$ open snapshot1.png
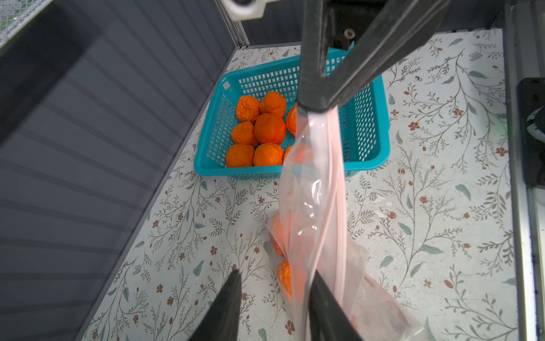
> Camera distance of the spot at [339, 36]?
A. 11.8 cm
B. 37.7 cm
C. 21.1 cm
A
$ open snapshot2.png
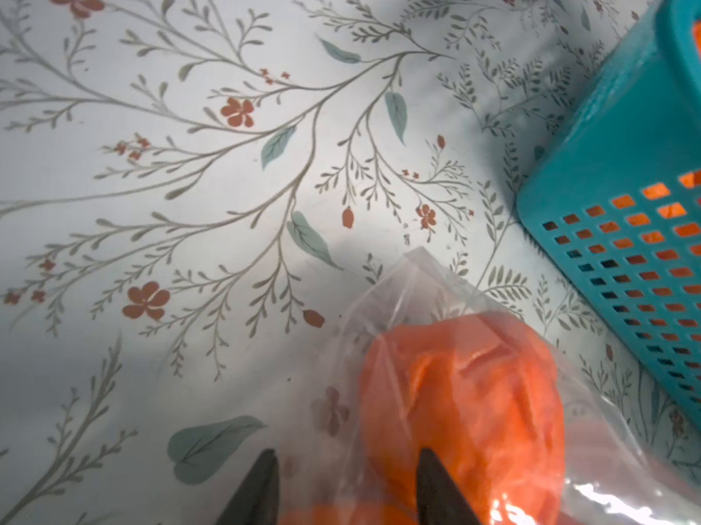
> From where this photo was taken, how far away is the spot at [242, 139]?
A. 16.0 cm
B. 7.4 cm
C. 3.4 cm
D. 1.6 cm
A
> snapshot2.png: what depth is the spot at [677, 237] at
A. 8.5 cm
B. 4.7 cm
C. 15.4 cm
C
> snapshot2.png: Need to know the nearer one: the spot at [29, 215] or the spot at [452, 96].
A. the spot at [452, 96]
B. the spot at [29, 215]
B
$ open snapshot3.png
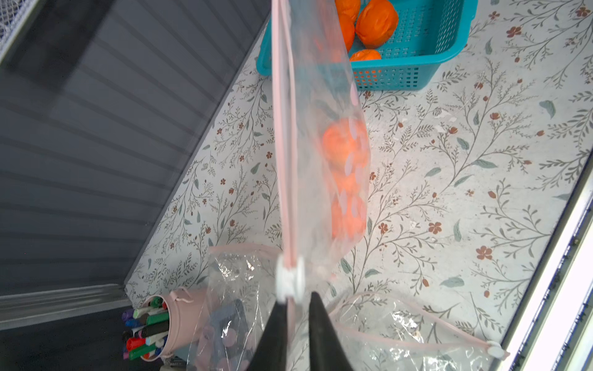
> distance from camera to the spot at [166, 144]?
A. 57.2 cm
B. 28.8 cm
A
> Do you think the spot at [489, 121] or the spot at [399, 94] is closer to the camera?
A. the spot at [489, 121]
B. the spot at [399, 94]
A
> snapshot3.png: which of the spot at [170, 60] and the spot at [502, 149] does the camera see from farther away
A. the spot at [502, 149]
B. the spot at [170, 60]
B
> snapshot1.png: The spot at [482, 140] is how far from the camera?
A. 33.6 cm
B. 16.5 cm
A
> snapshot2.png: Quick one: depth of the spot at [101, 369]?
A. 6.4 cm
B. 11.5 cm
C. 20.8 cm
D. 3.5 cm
B
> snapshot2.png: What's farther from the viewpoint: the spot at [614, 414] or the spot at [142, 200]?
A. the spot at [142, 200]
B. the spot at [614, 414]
B
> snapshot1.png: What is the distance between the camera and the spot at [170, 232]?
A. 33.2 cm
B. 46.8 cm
B
